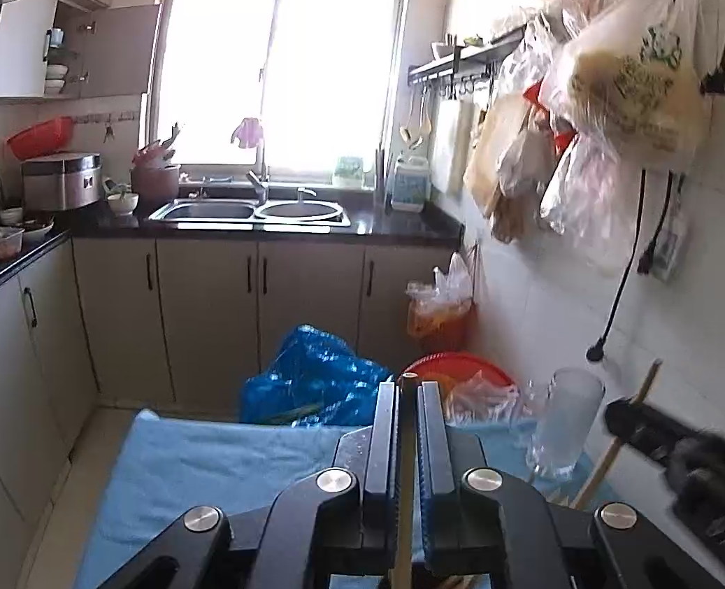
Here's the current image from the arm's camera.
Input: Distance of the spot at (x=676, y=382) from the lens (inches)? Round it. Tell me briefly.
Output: Measured from the camera, the spot at (x=676, y=382) is 22 inches away.
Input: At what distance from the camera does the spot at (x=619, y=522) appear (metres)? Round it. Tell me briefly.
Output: The distance from the camera to the spot at (x=619, y=522) is 0.06 metres.
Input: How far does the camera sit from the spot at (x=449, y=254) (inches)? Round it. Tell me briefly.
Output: The spot at (x=449, y=254) has a depth from the camera of 60 inches.
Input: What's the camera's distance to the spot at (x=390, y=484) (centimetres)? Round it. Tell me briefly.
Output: The distance between the lens and the spot at (x=390, y=484) is 8 centimetres.
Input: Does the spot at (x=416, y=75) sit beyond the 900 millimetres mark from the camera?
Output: yes
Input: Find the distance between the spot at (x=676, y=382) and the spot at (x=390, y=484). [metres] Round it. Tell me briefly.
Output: Straight-line distance, the spot at (x=676, y=382) to the spot at (x=390, y=484): 0.69 metres.
